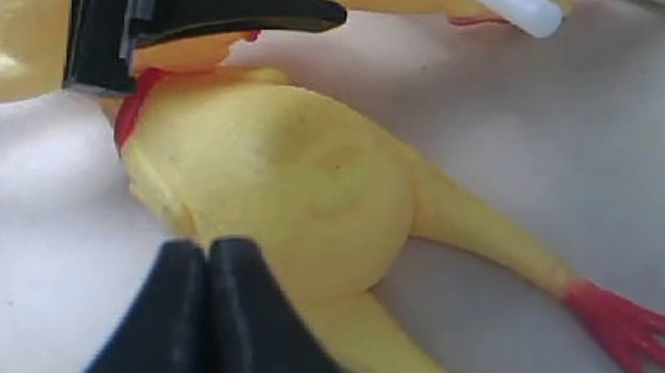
Q: Forward gap along the approach axis between gripper tips and the rubber chicken located at 231,151?
A: 19.0 cm forward.
Q: For alignment with the rubber chicken located at 231,151, would you move the gripper left or right?
A: Should be right.
